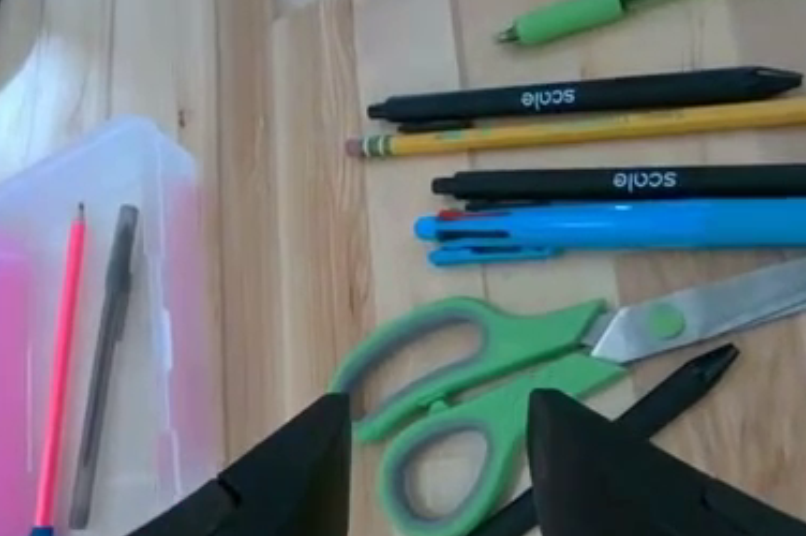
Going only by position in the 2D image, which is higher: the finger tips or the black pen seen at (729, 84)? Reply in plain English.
The black pen seen at (729, 84) is higher in the 2D image.
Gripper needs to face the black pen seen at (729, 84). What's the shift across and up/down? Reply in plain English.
Move the gripper 3.6 inches right and 1.9 inches up.
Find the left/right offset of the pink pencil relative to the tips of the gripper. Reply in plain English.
Roughly 6.5 inches left for the pink pencil.
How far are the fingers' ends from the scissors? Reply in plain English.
4.5 inches in a straight line.
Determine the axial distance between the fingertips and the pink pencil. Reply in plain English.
Still 6.5 inches.
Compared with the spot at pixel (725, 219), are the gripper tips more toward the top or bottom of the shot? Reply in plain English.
The gripper tips are closer to the bottom edge than the spot at pixel (725, 219).
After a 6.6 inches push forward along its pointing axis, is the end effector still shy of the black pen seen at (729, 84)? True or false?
false
